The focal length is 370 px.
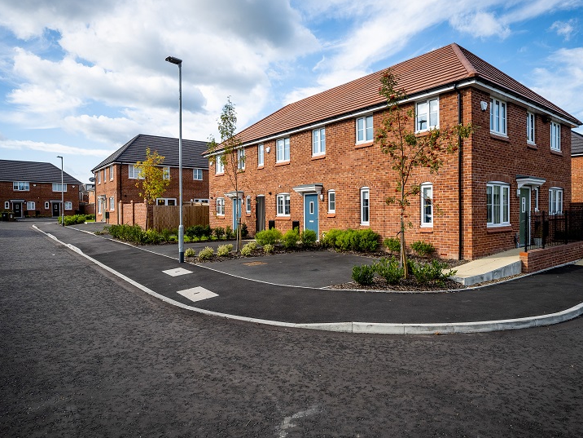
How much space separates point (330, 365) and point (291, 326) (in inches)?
68.8

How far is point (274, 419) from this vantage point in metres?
3.63

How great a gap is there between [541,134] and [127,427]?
727 inches

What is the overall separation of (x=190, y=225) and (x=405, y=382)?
23.3 meters

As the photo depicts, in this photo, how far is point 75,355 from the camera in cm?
548

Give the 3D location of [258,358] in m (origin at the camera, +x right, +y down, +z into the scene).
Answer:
(-0.45, 1.94, 5.16)

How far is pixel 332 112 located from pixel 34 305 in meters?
14.0

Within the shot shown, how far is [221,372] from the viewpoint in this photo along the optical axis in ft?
15.6

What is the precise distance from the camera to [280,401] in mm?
3964

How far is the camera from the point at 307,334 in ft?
20.1

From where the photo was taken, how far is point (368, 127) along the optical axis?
1573cm

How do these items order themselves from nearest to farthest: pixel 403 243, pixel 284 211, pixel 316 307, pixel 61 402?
pixel 61 402 → pixel 316 307 → pixel 403 243 → pixel 284 211

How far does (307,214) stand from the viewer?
19011 millimetres

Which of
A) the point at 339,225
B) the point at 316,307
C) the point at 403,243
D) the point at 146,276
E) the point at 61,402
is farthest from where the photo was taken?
the point at 339,225

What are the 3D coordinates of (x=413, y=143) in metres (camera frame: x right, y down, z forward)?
(3.01, -1.87, 8.83)

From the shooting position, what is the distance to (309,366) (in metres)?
4.84

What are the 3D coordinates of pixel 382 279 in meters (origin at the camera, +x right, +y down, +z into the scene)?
(2.47, 1.63, 9.82)

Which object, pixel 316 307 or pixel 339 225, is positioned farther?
pixel 339 225

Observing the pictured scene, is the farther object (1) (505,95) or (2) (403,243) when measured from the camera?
(1) (505,95)

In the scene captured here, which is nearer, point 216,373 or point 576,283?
point 216,373

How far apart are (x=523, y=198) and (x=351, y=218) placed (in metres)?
7.16

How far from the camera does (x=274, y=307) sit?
25.1 ft

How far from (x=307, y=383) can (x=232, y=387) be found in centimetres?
88
